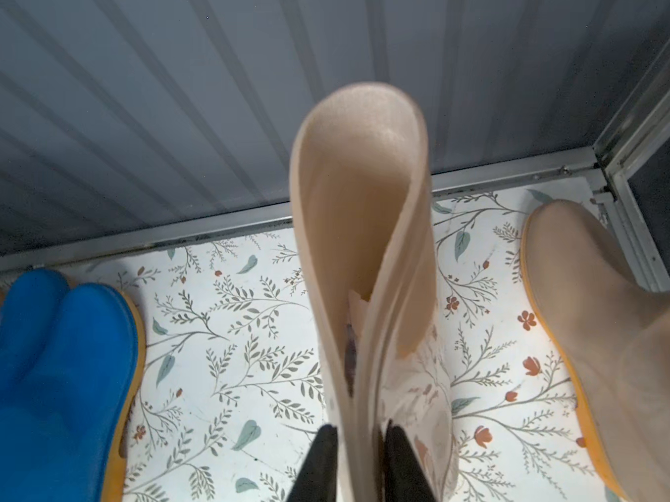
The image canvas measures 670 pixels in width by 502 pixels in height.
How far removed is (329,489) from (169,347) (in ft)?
1.203

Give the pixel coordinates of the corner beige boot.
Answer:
[361, 195]

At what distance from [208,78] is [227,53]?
0.029m

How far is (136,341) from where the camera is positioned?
38.3 cm

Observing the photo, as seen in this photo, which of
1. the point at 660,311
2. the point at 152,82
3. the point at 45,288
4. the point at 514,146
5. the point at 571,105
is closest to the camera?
the point at 660,311

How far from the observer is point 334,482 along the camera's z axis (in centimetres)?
7.3

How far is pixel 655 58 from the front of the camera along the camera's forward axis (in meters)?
0.267

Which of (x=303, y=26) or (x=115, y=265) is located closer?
(x=303, y=26)

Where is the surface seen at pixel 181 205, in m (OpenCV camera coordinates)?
(-0.187, -0.052, 0.433)

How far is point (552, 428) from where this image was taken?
0.882 ft

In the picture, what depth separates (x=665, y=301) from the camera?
0.595 feet

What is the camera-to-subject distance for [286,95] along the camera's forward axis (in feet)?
0.958

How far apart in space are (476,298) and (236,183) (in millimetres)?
290

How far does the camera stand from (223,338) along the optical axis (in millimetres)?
374

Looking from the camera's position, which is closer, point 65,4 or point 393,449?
point 393,449

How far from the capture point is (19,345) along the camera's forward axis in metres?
0.373

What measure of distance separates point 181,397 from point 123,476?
8.3cm

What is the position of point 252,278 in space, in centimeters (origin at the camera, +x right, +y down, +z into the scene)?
(-9.2, 3.0, 39.1)
